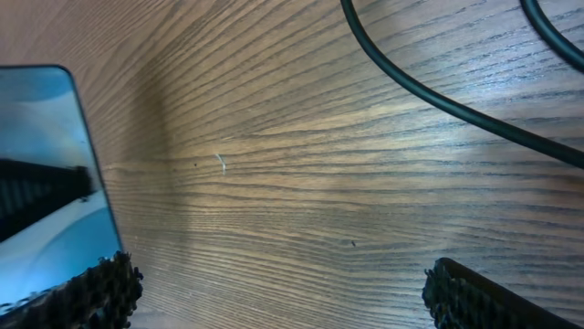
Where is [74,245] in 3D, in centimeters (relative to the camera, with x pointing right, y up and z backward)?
(-14.1, -5.4, -19.2)

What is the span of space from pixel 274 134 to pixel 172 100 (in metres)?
0.117

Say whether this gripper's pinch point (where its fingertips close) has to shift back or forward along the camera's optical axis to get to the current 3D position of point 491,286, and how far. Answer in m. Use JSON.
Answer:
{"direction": "back", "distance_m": 0.023}

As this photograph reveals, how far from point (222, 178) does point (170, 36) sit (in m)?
0.132

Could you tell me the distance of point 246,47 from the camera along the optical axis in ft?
0.670

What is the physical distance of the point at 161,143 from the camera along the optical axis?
0.276m

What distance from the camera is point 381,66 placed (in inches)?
6.01

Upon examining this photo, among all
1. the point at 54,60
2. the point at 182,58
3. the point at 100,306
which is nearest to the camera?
the point at 100,306

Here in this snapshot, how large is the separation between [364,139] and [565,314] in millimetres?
112

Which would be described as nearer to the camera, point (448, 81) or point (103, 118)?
point (448, 81)

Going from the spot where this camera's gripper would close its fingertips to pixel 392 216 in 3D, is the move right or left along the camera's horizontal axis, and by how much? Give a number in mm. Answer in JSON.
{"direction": "right", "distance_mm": 55}

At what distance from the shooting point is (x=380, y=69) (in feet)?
0.503

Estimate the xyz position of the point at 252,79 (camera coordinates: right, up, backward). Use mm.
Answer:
(-26, 58, -204)

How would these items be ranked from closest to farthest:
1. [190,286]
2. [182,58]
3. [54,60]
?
1. [182,58]
2. [190,286]
3. [54,60]

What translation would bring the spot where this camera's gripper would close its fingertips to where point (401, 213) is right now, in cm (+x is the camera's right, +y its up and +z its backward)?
(5.9, 0.9, -6.0)

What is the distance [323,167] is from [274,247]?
0.232 feet

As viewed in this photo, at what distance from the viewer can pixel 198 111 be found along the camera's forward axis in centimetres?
24.0

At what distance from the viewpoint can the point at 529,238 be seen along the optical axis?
12.4 cm

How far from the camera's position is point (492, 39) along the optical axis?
4.91 inches

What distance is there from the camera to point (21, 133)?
178mm

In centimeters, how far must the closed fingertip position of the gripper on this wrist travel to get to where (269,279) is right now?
12.9

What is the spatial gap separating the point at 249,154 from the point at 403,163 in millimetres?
107

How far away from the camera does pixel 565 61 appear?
0.113 m

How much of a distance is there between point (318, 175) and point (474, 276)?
0.363 ft

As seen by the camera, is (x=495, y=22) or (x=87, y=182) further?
(x=87, y=182)

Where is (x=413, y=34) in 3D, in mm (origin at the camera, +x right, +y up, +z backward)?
(60, 62, -142)

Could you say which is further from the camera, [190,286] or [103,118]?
[103,118]
